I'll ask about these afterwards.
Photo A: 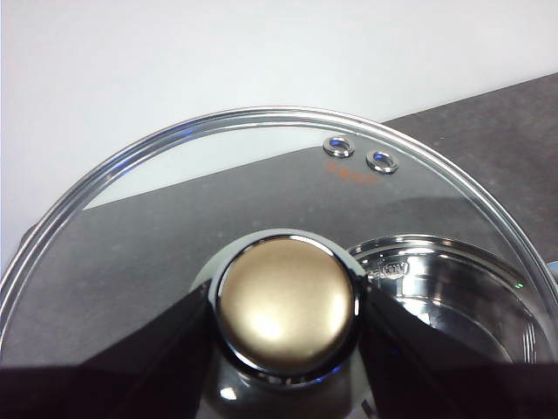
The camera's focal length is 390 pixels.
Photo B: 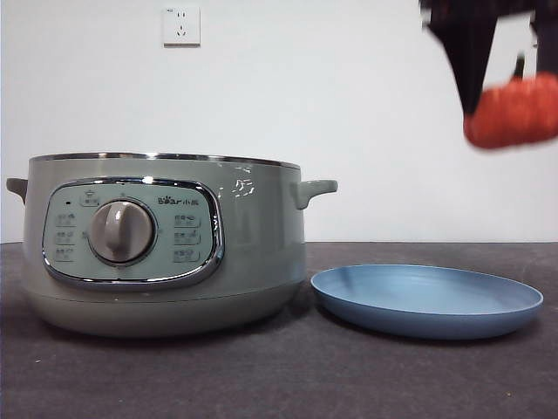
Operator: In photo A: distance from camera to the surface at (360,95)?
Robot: 0.833 m
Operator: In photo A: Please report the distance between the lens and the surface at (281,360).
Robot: 0.099 m
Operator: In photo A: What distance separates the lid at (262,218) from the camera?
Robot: 0.708 m
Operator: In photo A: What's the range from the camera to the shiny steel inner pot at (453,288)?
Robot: 0.401 m
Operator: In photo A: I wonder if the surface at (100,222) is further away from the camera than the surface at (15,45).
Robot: Yes
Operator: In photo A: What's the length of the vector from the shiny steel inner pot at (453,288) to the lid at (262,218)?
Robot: 0.378 m
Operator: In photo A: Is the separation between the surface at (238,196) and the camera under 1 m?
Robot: Yes
